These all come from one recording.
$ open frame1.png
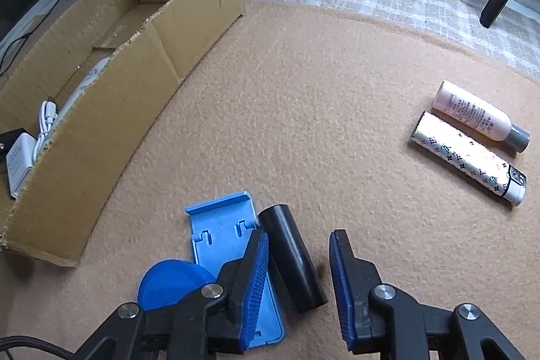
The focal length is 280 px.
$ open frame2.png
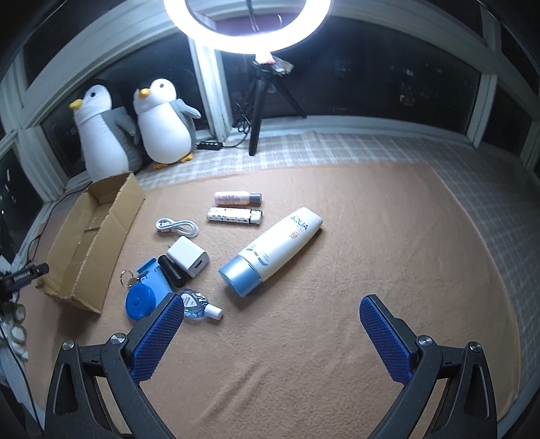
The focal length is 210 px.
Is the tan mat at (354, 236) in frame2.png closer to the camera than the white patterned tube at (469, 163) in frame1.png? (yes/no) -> No
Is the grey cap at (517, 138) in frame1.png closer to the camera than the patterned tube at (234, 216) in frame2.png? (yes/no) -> Yes
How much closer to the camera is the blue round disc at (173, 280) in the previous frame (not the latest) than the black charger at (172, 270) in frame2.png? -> 4.9 in
